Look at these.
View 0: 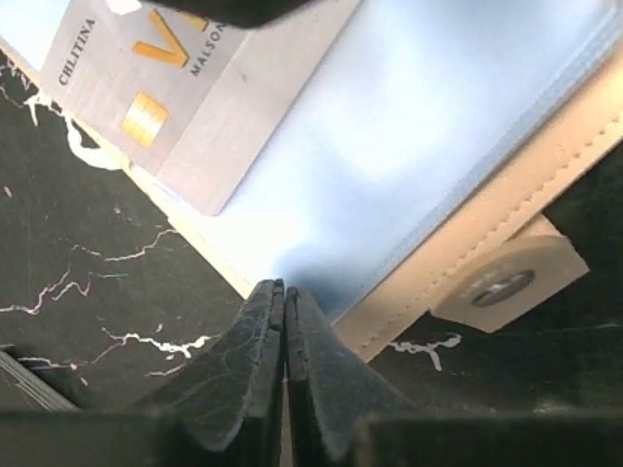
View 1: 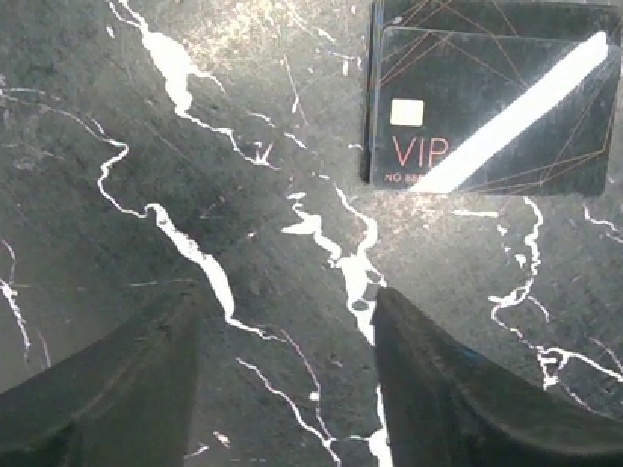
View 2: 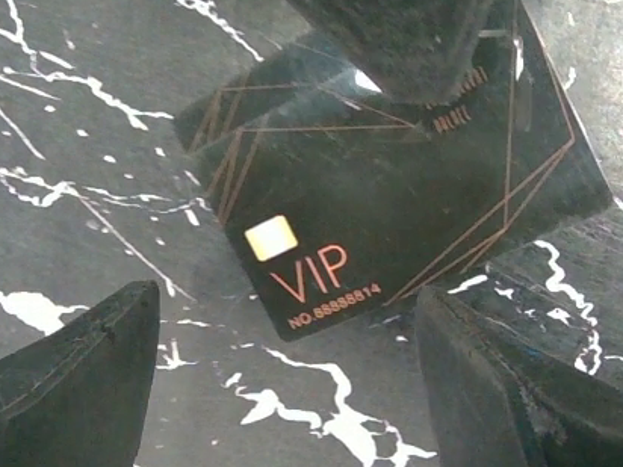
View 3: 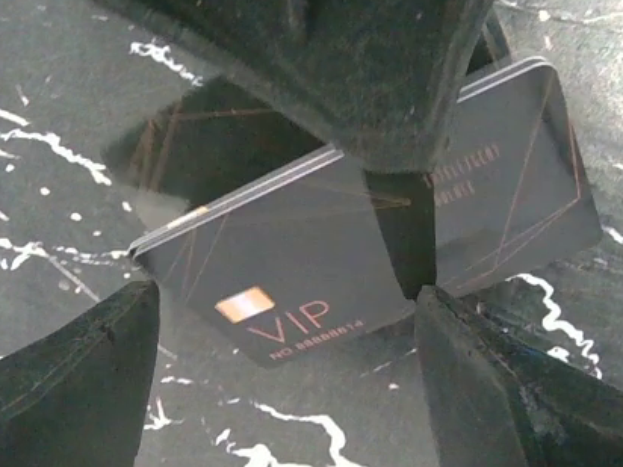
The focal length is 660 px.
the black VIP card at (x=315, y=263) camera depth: 14 centimetres.
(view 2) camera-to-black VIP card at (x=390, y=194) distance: 16 centimetres.
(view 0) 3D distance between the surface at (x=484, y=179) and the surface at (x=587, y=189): 2 centimetres.
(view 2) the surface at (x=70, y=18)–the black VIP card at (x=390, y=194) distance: 10 centimetres.
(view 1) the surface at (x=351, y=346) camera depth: 24 centimetres.
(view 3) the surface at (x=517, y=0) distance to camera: 13 centimetres.
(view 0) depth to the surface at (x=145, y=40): 14 centimetres.
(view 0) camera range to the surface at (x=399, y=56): 13 centimetres.
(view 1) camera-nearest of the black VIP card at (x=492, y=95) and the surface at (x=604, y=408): The black VIP card at (x=492, y=95).
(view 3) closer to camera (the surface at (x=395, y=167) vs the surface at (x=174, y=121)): The surface at (x=395, y=167).
